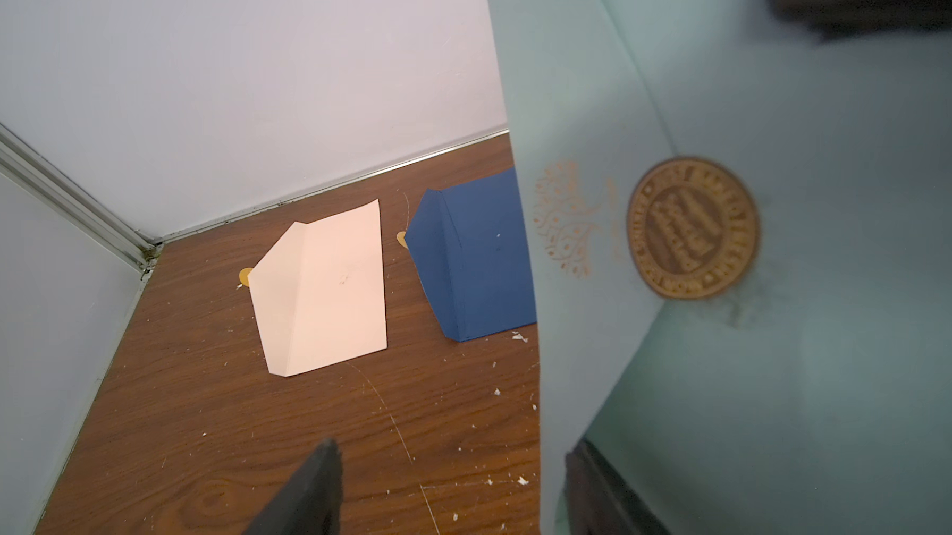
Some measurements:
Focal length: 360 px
- Which side of the fingers is the navy envelope at column 465, row 232 on, and how far over?
- Right by 1.9 cm
- Is the cream envelope at column 317, row 279 left or right of the gripper, and by how much?
1. left by 16.5 cm 2. right by 16.5 cm
- 1.
- How far should the end effector advance along its axis to be level with the navy envelope at column 465, row 232?
1. 16.2 cm 2. 65.2 cm 3. 8.1 cm 4. 32.5 cm
- 4.
